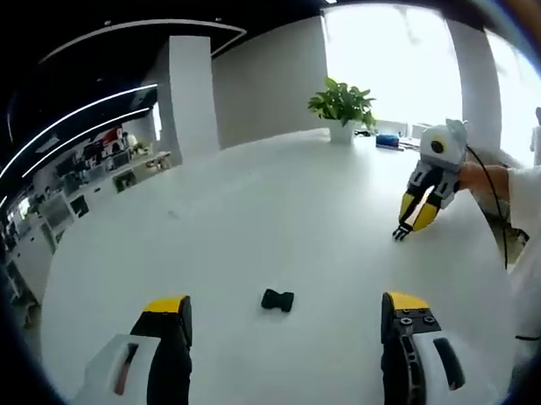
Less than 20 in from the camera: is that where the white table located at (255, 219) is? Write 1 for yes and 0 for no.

1

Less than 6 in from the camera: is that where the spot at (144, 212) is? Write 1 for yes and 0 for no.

0

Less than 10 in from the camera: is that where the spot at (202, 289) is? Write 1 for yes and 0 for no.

1

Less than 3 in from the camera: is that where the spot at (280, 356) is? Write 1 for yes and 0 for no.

0

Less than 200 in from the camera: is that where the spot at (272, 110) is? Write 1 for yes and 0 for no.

1

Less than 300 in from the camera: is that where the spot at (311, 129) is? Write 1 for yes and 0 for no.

1

